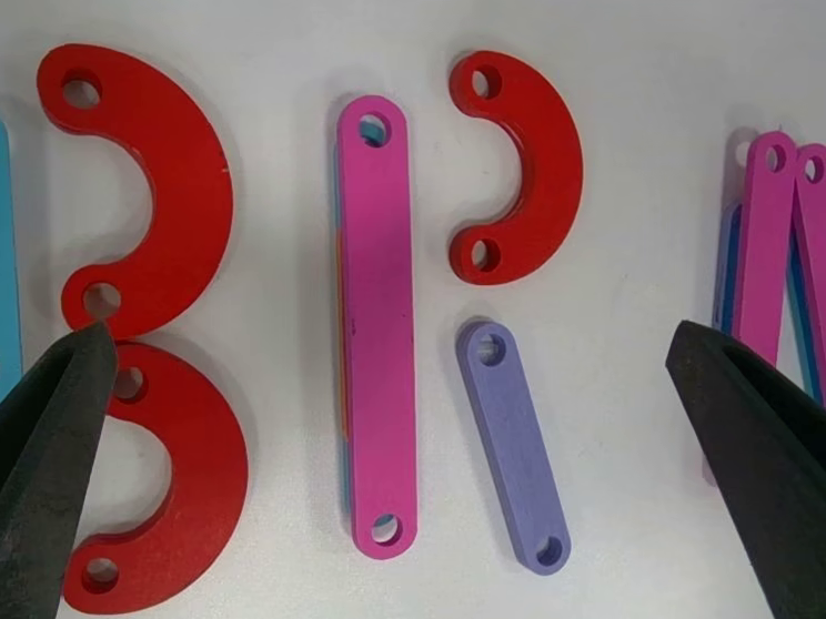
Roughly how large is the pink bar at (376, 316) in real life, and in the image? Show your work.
Real size ≈ 13.2 cm
Edges: (372, 96), (382, 558)
Apparent size = sqrt((382 - 372)^2 + (558 - 96)^2) = 462 px
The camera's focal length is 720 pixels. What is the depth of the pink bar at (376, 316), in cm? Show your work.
Distance = focal length * real size / apparent size = 720 * 13.2 / 462 = 20.6 cm
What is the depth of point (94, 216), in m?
0.183
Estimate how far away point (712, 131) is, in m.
0.250
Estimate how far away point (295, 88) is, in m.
0.197
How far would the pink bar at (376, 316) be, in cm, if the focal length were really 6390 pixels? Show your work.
Distance = focal length * real size / apparent size = 6390 * 13.2 / 462 = 182.6 cm
